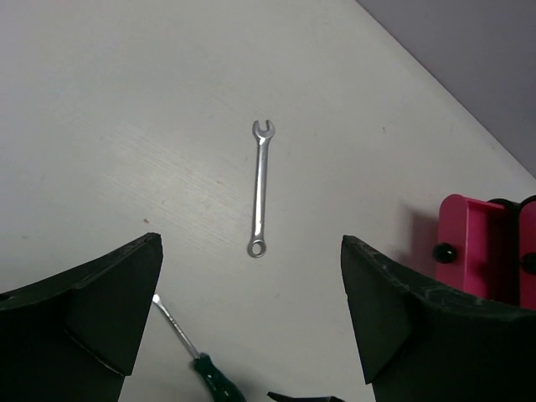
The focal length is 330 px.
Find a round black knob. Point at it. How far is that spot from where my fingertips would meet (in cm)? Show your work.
Where the fingertips would meet: pixel (249, 241), depth ≈ 14.9 cm
Round black knob: pixel (444, 253), depth ≈ 46.5 cm
Ahead = object depth − fingertip depth = 46.5 − 14.9 = 31.6 cm
Right of the fingertips ≈ 26.6 cm
Down from the fingertips ≈ 5.3 cm
Straight-line distance = √(ahead² + right² + down²) = √(31.6² + 26.6² + 5.3²) = 41.6 cm
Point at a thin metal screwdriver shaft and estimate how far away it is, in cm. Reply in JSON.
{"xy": [196, 355], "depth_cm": 39.3}
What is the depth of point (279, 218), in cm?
45.8
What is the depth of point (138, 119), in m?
0.394
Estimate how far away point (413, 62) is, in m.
0.600
